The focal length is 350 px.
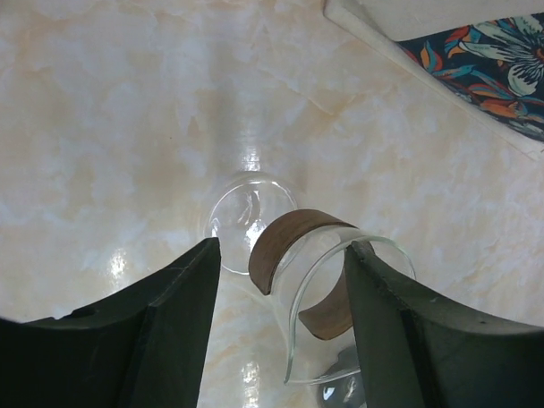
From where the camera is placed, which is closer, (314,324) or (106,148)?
(314,324)

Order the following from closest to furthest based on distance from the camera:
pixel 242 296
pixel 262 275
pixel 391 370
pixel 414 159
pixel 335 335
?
pixel 391 370 < pixel 262 275 < pixel 335 335 < pixel 242 296 < pixel 414 159

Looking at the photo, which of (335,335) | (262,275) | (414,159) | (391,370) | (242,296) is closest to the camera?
(391,370)

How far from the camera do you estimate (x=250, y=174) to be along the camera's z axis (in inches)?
10.56

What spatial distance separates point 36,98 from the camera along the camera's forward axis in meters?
0.204

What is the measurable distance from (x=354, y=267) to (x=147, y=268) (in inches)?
6.94

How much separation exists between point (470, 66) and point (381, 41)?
0.073 m

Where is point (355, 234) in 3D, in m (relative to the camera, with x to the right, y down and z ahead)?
(0.039, 0.014, 0.160)

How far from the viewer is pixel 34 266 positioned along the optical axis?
22.3cm

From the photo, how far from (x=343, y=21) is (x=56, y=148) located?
0.221 m

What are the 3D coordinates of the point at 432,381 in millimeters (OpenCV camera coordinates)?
(28, 31, 61)

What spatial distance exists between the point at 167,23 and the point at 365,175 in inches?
7.75

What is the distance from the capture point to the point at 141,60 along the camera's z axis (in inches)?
8.69

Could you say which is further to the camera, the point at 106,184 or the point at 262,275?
the point at 106,184

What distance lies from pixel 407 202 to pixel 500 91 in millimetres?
126

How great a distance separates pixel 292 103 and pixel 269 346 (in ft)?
0.692

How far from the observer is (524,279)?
1.520 ft

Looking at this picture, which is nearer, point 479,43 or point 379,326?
point 379,326

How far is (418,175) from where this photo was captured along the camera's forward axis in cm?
33.9

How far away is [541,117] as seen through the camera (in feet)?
0.819

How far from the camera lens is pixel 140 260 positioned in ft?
0.817

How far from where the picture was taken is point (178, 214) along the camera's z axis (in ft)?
0.829

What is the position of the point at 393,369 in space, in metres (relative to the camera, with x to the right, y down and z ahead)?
(0.029, 0.039, 0.081)
